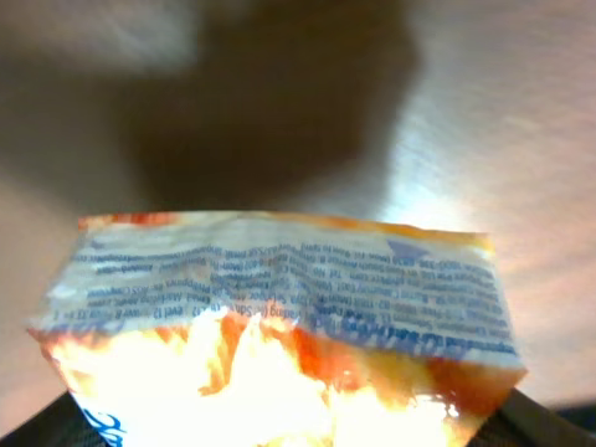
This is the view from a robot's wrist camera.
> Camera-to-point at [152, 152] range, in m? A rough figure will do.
Around 0.08 m
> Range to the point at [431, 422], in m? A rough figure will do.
Around 0.06 m
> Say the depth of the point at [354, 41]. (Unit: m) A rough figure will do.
Around 0.07 m
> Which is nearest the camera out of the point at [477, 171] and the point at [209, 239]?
The point at [209, 239]
